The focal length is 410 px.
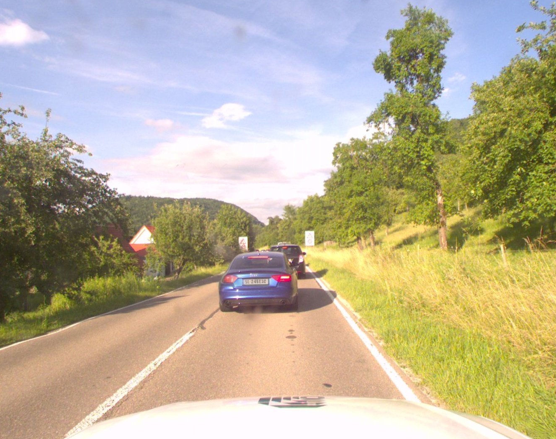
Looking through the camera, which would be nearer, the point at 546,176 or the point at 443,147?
the point at 546,176

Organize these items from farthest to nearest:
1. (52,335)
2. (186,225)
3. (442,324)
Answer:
(186,225), (52,335), (442,324)

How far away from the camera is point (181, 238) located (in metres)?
32.8

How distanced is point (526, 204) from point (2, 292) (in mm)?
15573

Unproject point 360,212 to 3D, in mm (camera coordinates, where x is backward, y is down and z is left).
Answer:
(-27452, -447, -5582)

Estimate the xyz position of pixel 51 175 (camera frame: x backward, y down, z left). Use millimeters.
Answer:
(-12762, -1301, 6968)

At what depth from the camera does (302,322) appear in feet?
25.8

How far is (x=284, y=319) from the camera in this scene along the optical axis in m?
8.22

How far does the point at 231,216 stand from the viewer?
6413 centimetres

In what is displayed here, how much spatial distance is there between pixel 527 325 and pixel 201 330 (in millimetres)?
5114

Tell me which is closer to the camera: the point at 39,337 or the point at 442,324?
the point at 442,324

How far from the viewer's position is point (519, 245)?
1414 cm

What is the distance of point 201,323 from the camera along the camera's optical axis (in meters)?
7.97

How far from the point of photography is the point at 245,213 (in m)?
65.3

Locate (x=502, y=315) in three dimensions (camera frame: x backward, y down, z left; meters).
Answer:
(-5.65, 1.36, -3.20)

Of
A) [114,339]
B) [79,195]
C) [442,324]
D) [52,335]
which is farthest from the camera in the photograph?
[79,195]

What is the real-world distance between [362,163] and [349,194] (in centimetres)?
230

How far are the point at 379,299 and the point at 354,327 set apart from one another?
249 centimetres

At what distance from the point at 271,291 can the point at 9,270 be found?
9129mm

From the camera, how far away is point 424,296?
8.56m

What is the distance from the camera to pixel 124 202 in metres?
14.9

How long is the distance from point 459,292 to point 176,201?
29862 millimetres

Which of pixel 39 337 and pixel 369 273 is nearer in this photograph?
pixel 39 337
